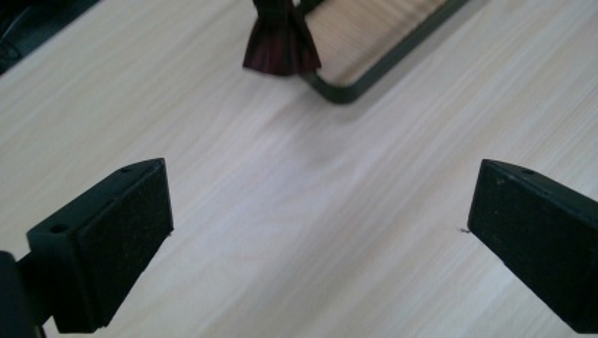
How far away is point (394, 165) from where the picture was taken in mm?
248

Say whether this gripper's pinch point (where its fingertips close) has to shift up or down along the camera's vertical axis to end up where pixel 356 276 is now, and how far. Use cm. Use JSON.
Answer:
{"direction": "down", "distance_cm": 7.7}

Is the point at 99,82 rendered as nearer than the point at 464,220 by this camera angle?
No

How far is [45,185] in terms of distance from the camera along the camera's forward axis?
291 mm

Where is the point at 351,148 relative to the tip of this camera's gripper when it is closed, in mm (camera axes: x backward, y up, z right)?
(-147, 19, 35)

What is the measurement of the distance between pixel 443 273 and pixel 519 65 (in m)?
0.191

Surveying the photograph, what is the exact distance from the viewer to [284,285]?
0.756 feet

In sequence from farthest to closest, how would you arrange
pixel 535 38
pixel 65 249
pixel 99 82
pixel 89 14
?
1. pixel 89 14
2. pixel 99 82
3. pixel 535 38
4. pixel 65 249

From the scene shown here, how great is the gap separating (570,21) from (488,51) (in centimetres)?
7.6

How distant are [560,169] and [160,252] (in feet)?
1.049

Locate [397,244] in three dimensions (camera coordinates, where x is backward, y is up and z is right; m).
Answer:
(-0.228, -0.056, 0.073)

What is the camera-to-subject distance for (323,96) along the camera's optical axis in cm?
27.9

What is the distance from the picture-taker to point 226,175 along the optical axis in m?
0.267

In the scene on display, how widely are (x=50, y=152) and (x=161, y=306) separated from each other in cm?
19.9

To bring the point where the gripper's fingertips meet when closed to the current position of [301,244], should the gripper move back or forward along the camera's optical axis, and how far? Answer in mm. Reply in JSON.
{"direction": "forward", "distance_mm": 127}

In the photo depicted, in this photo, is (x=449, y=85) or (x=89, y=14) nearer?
(x=449, y=85)

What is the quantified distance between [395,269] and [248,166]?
0.144 meters

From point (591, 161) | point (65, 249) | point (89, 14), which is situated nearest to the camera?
point (65, 249)

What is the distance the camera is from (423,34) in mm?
280

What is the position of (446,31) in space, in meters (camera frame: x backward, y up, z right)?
(-0.283, 0.128, 0.137)

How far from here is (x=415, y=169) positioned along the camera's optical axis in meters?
0.245

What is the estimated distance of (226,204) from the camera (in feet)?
0.847

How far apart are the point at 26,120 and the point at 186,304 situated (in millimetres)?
272

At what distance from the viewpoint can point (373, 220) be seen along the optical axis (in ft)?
0.777

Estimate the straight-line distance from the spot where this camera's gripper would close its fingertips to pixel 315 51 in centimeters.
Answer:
13.2

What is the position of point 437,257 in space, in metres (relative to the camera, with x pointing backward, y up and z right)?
(-0.221, -0.064, 0.101)

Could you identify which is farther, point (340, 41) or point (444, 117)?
point (340, 41)
